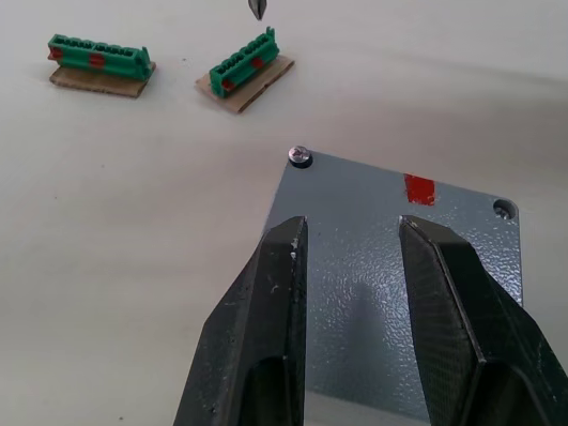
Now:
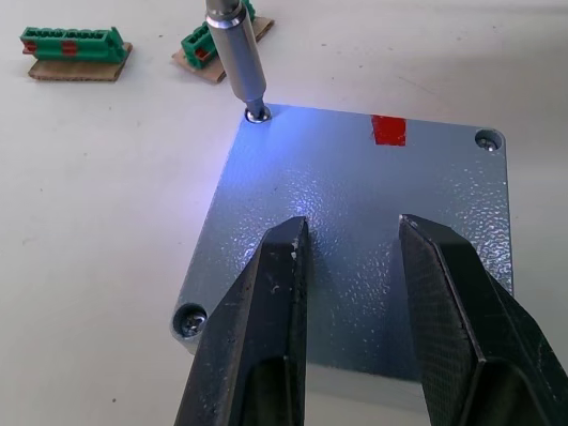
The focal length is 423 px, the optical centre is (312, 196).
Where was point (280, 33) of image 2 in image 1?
[301, 74]
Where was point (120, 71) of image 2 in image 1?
[142, 88]
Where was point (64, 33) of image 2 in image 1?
[93, 46]
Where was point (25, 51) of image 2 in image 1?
[49, 57]
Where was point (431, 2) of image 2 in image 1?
[441, 65]
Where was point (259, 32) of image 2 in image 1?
[280, 70]
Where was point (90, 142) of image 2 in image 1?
[108, 157]
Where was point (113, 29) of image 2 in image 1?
[144, 49]
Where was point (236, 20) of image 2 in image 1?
moved
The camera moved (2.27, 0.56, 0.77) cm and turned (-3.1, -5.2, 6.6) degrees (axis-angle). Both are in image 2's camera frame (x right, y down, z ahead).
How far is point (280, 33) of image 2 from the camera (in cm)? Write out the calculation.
In image 1: (301, 74)
Lens distortion: small
Without the rotation = (301, 74) rotated by (3.1, 5.2, -6.6) degrees = (324, 49)
Shift in x = 324 − 280 = 44 px
Pixels from centre = 324 − 312 = 12 px
Depth = (focal length × move right − pixels from centre × move ahead) / shift = (423 × 2.27 − 12 × 0.77) / 44 = (960.21 − 9.24) / 44 = 950.97 / 44 = 21.6 cm
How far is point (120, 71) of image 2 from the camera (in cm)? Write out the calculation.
In image 1: (142, 88)
Lens distortion: small
Without the rotation = (142, 88) rotated by (3.1, 5.2, -6.6) degrees = (171, 85)
Shift in x = 171 − 120 = 51 px
Pixels from centre = 171 − 312 = -141 px
Depth = (focal length × move right − pixels from centre × move ahead) / shift = (423 × 2.27 − (-141) × 0.77) / 51 = (960.21 − (-108.57)) / 51 = 1068.78 / 51 = 21.0 cm
